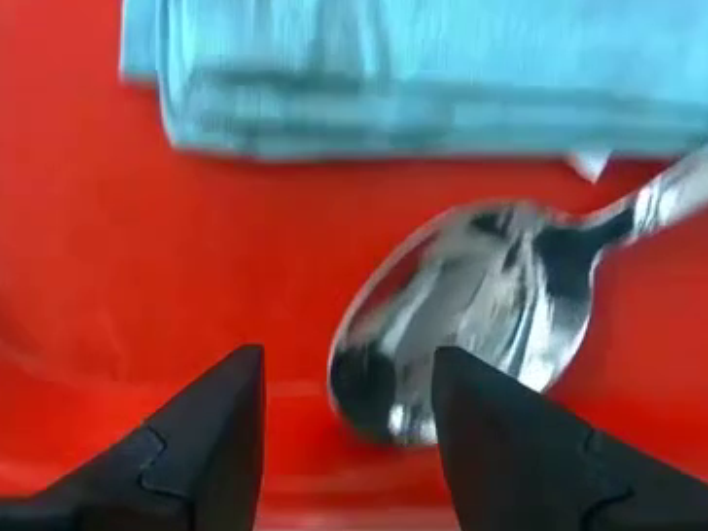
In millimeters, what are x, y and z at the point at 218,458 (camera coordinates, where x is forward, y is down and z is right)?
(67, 21, -15)

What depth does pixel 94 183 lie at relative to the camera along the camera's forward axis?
122mm

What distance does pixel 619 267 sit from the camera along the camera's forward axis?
13.5 centimetres

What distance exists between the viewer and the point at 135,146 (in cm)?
12.3

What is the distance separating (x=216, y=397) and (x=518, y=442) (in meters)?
0.04

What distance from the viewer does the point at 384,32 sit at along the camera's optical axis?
0.12 metres

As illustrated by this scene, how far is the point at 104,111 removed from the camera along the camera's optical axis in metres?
0.12

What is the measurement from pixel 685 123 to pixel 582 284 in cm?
3.8

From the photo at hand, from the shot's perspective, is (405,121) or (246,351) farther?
(405,121)

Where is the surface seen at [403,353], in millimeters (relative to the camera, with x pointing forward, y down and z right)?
(120, 17, 9)

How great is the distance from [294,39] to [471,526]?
88mm

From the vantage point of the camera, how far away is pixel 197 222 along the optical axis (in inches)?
4.89

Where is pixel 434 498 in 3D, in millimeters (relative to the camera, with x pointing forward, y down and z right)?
(116, 42, 14)

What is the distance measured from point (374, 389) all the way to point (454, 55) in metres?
0.07

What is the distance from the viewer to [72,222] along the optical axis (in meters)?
0.12

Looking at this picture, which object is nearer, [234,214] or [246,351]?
[246,351]

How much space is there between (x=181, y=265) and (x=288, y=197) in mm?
25

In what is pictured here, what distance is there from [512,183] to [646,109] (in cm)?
2.9

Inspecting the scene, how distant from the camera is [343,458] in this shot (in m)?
0.12

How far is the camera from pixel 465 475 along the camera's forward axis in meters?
0.09
